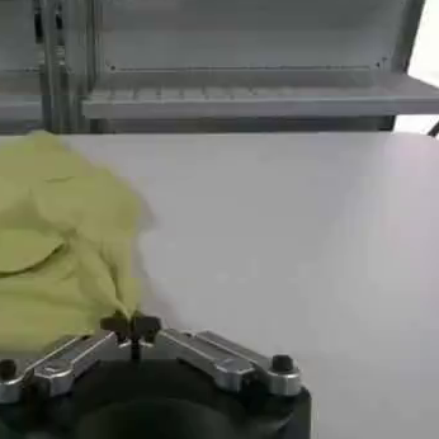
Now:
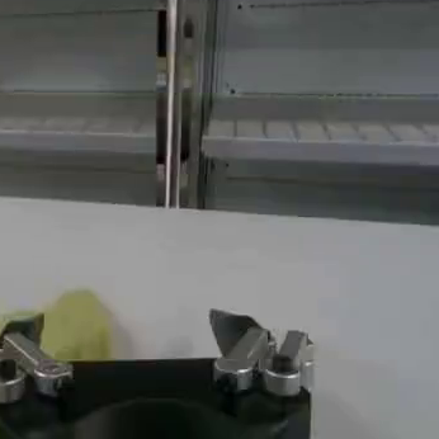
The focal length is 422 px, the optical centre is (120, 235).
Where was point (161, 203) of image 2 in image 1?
hidden
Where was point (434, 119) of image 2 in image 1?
[262, 85]
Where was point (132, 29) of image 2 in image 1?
[20, 14]
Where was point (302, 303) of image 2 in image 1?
[111, 171]
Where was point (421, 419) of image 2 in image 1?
[155, 205]
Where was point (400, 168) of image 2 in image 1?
[249, 127]
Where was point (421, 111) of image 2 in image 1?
[256, 79]
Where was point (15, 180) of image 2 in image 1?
out of view
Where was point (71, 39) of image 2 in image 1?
out of view
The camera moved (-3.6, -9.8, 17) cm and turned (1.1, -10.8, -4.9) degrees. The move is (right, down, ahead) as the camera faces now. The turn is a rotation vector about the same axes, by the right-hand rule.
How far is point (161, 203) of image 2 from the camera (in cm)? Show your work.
In image 1: hidden, so can't triangulate
Estimated depth ~ 79.4 cm
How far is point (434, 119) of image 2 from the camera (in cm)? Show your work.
In image 1: (262, 85)
Lens distortion: too large to triangulate
Estimated depth ~ 86.3 cm
